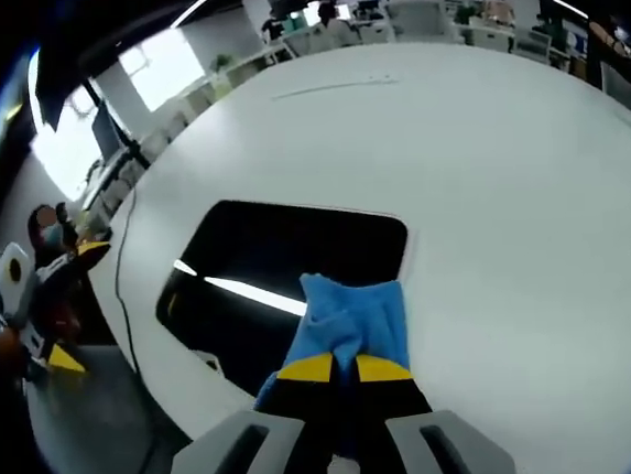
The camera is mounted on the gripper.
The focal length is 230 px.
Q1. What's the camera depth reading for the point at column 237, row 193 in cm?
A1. 27.8 centimeters

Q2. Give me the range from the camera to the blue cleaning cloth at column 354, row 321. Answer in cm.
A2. 11.1 centimeters

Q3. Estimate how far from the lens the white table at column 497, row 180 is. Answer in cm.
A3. 16.7 centimeters

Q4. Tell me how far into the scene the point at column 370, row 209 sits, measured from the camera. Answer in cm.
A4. 19.3 centimeters

